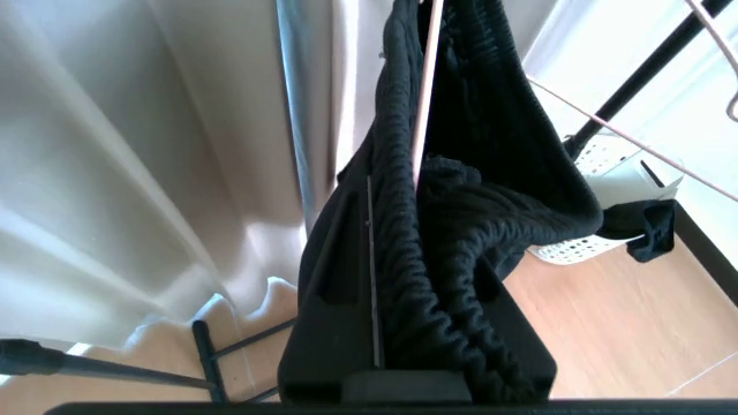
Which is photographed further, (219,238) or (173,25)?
(219,238)

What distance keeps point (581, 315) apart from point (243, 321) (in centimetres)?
116.6

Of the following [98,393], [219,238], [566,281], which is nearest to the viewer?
[219,238]

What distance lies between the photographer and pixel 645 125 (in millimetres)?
1387

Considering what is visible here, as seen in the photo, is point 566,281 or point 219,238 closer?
point 219,238

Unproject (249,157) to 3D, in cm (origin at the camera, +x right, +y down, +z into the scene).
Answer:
(-19.6, -8.8, 64.6)

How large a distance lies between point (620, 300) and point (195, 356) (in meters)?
1.483

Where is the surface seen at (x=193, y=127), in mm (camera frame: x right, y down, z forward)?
(-241, -115, 529)

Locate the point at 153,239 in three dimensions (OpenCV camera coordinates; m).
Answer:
(-0.416, 0.060, 0.744)

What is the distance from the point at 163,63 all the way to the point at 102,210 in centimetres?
31.2

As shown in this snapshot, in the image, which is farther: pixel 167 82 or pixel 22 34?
pixel 167 82

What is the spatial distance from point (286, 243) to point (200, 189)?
377 mm

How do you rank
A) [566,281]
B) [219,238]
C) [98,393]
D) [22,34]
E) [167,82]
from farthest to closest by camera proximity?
1. [566,281]
2. [98,393]
3. [219,238]
4. [167,82]
5. [22,34]

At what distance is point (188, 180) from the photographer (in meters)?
0.625

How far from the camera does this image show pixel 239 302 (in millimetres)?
1137

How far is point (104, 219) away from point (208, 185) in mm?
170

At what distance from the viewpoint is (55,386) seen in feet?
3.670

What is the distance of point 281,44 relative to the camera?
44.0 cm

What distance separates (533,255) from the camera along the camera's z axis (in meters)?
1.408

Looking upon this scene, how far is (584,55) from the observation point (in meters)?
0.783

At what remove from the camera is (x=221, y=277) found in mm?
954

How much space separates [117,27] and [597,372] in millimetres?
1520

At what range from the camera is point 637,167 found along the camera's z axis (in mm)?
1291
